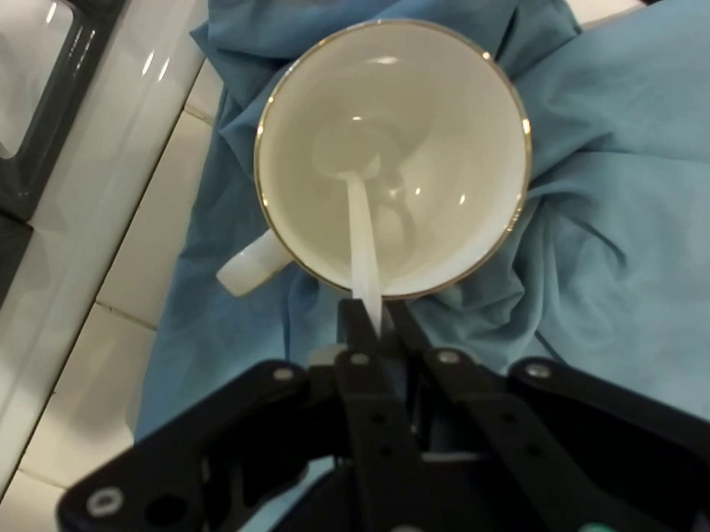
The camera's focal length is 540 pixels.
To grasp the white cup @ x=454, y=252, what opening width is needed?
My estimate is 9.3 cm.
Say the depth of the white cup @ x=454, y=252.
Its depth is about 19.6 cm.
